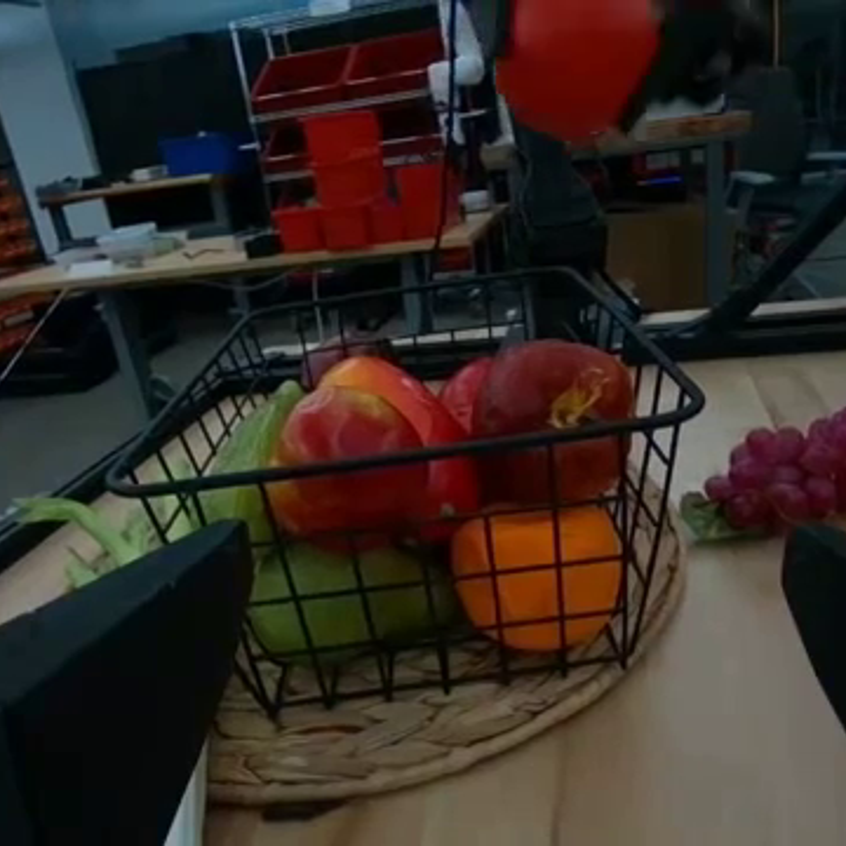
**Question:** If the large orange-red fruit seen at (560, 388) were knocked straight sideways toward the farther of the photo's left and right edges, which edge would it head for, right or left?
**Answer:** Left

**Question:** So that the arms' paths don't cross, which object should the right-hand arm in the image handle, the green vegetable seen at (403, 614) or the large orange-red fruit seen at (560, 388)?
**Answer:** The large orange-red fruit

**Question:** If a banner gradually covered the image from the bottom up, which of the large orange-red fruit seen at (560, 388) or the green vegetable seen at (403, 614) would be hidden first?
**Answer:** The green vegetable

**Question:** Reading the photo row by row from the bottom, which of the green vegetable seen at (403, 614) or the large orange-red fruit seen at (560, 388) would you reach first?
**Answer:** The green vegetable

